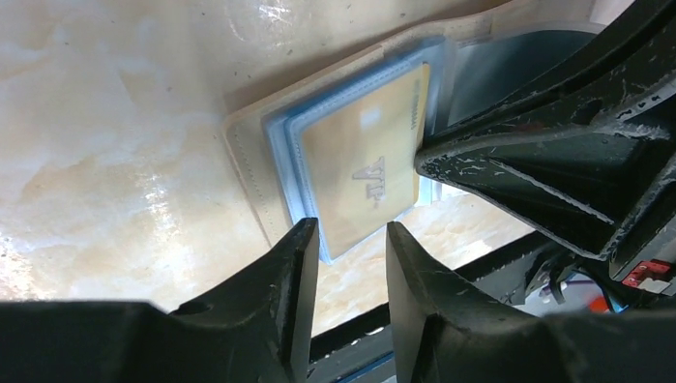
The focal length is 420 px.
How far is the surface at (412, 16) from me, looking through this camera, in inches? Estimated at 5.4 in.
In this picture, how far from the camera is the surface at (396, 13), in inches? 5.3 in from the camera.
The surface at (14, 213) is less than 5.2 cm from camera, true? no
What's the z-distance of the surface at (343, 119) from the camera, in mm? Estimated at 145 mm.
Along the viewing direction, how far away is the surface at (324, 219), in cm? It's roughly 17.4 cm from the lens.
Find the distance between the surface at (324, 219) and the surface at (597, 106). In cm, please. Roughly 10.5 cm.
